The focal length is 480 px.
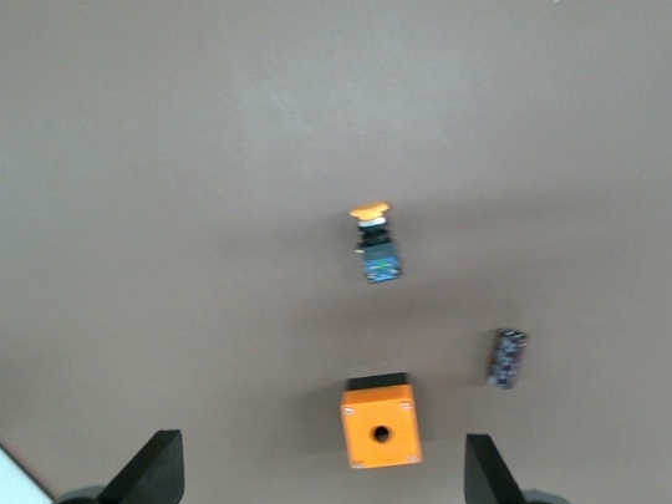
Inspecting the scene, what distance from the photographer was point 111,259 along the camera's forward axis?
1.808 ft

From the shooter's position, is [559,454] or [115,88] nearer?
[115,88]

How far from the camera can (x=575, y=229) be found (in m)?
0.499

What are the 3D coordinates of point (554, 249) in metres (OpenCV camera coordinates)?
(0.235, -0.003, 0.505)

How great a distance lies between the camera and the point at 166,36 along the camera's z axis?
0.496 m

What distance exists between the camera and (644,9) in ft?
1.480

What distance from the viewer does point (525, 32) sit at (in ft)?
1.525

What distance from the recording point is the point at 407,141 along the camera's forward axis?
496 mm

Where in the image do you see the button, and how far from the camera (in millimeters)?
[377,244], 501 millimeters

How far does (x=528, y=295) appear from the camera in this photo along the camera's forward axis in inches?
20.40

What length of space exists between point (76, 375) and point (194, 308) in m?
0.176

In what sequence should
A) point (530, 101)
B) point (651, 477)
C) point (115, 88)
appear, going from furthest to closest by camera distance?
point (651, 477) → point (115, 88) → point (530, 101)

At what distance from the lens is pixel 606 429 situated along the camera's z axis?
54.2cm

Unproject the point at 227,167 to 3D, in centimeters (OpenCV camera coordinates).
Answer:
(-11.4, -8.9, 51.8)

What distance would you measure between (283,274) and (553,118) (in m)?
0.325

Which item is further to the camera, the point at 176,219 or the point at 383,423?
the point at 176,219

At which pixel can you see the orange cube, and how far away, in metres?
(382,426), 0.511 metres

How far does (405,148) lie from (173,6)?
0.268m

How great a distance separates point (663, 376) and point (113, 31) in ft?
2.293
